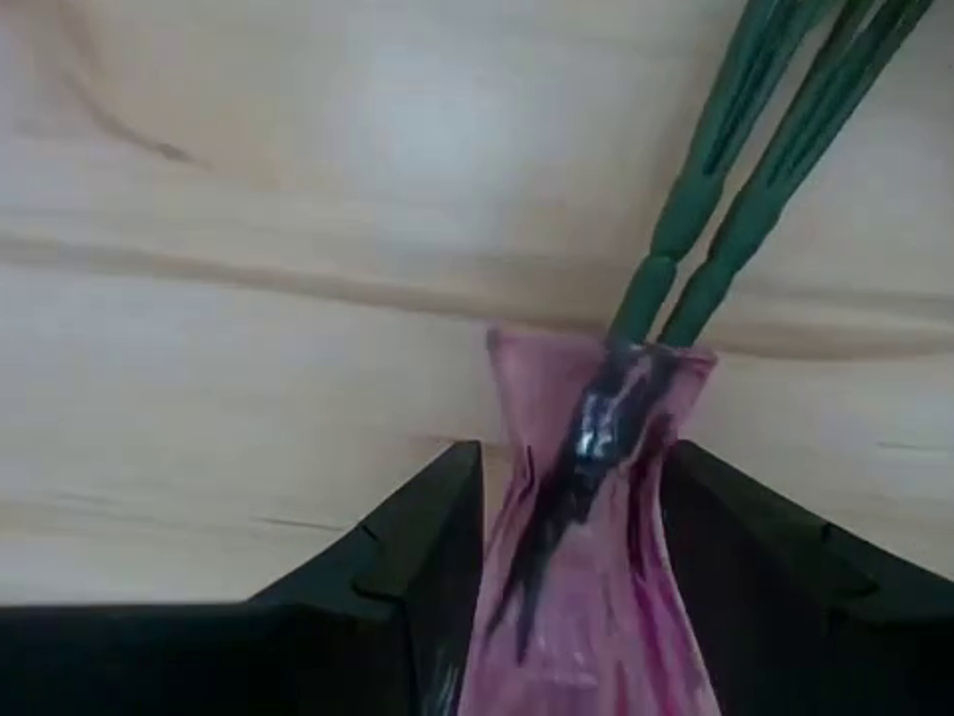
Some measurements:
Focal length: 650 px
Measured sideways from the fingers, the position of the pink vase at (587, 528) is 3 millimeters right.
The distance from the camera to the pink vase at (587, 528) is 116 millimeters.
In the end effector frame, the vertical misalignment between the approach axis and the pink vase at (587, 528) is 13 millimeters down.
